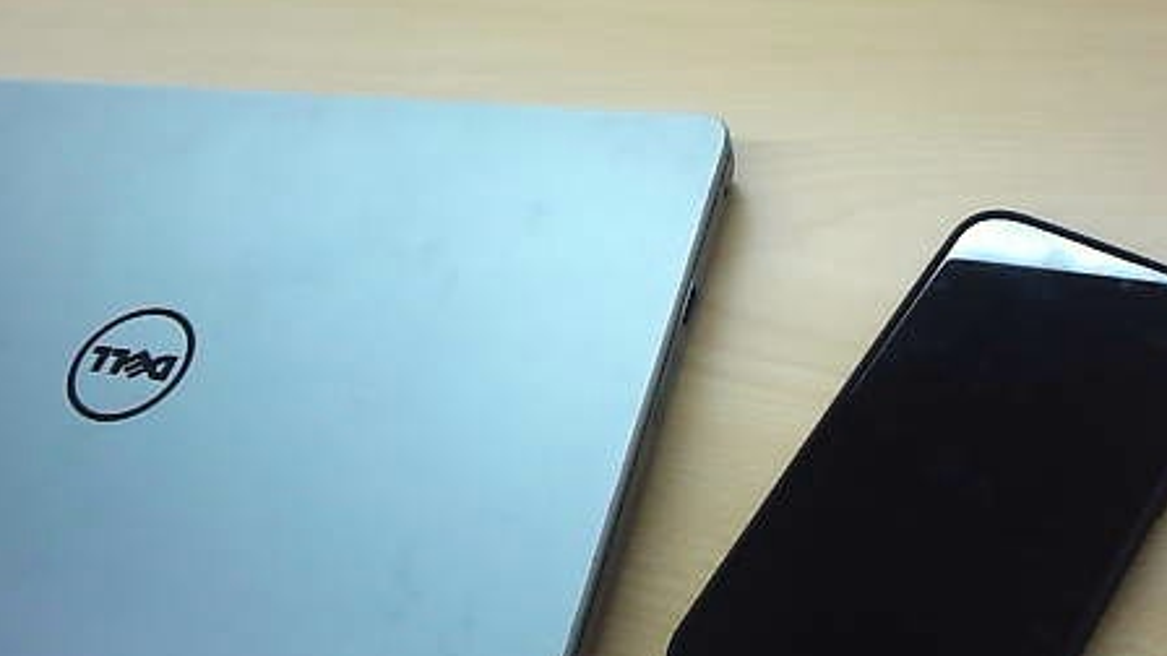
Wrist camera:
Q: Does the phone at (886, 633) or the round Dell logo at (128, 365) sit farther from the camera? Reply in plain English.
A: Of the phone at (886, 633) and the round Dell logo at (128, 365), the more remote from the camera is the round Dell logo.
Q: What's the depth to the laptop at (272, 386)? No need to be exact. Reply in plain English.
A: In this image, the depth of the laptop at (272, 386) is roughly 13 inches.
Q: Could you tell me whether the round Dell logo at (128, 365) would fit into a gap 2 inches wide? Return a boolean.
A: true
